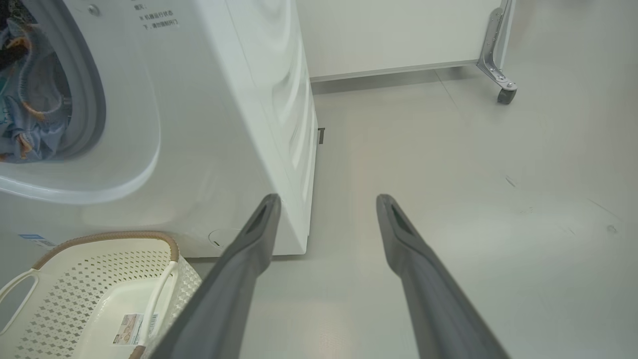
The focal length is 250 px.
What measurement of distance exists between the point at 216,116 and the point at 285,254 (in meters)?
0.352

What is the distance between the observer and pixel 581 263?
0.435 metres

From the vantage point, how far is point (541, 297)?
411 millimetres

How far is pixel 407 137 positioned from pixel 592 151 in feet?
1.559

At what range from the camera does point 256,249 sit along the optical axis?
0.283 feet

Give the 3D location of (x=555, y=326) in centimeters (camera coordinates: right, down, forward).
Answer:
(38.8, 21.3, 37.9)

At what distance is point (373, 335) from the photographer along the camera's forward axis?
41.4cm

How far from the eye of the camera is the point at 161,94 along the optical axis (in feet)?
0.788

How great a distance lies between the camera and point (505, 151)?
649 mm

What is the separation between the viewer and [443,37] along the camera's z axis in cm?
78.3

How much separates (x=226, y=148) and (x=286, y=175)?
123 millimetres

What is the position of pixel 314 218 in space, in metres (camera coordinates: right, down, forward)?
(-0.013, 0.050, 0.595)

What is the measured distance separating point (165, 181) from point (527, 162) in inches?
31.62

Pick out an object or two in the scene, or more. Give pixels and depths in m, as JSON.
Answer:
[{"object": "grey gasket", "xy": [94, 104], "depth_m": 0.266}, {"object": "washing machine", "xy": [224, 125], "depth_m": 0.267}]

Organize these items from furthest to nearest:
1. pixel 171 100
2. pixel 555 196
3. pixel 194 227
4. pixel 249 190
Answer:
pixel 555 196 → pixel 194 227 → pixel 249 190 → pixel 171 100

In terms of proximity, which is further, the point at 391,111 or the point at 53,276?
the point at 391,111

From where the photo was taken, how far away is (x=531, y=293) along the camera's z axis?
41.7cm

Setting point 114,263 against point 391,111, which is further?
point 391,111
